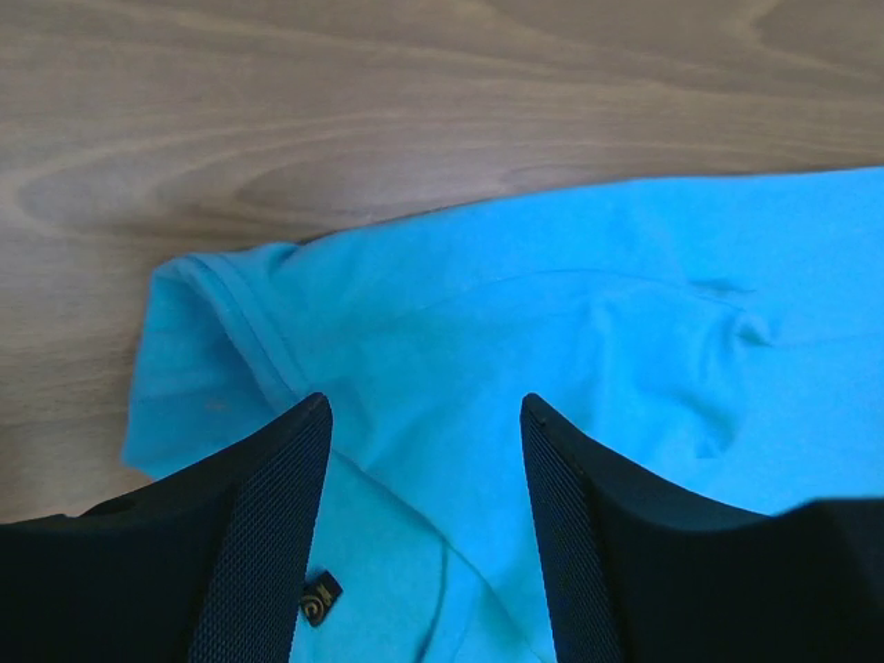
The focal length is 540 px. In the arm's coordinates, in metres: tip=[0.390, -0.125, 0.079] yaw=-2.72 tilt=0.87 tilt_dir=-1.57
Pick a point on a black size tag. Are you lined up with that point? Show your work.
Black size tag: at (321, 594)
Where the gripper would land if lowered straight down: (367, 377)
Error right in the picture ≈ -0.019 m
Error up in the picture ≈ -0.080 m
Picture right, in the arm's axes = (cos(yaw), sin(yaw)) = (cos(-2.72), sin(-2.72)) = (-0.912, -0.409)
Picture up, in the arm's axes = (-sin(yaw), cos(yaw)) = (0.409, -0.912)
Move = error right * picture right + error up * picture up = -0.019 * (-0.912, -0.409) + (-0.080) * (0.409, -0.912) = (-0.015, 0.081) m
New position = tip + move = (0.390, -0.125) + (-0.015, 0.081) = (0.375, -0.044) m
Length of the move = sqrt((-0.015)^2 + 0.081^2) = 0.082 m
Lined up (within 0.02 m)? 0.082 >= 0.02, so no
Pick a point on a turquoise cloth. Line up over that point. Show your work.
Turquoise cloth: at (695, 318)
Where the gripper would land if lowered straight down: (367, 377)
Error right in the picture ≈ 0.153 m
Error up in the picture ≈ 0.016 m
Picture right, in the arm's axes = (cos(yaw), sin(yaw)) = (cos(-2.72), sin(-2.72)) = (-0.912, -0.409)
Picture up, in the arm's axes = (-sin(yaw), cos(yaw)) = (0.409, -0.912)
Move = error right * picture right + error up * picture up = 0.153 * (-0.912, -0.409) + 0.016 * (0.409, -0.912) = (-0.133, -0.077) m
New position = tip + move = (0.390, -0.125) + (-0.133, -0.077) = (0.257, -0.202) m
Length of the move = sqrt((-0.133)^2 + (-0.077)^2) = 0.154 m
Lined up before moving (within 0.02 m)? 0.154 >= 0.02, so no
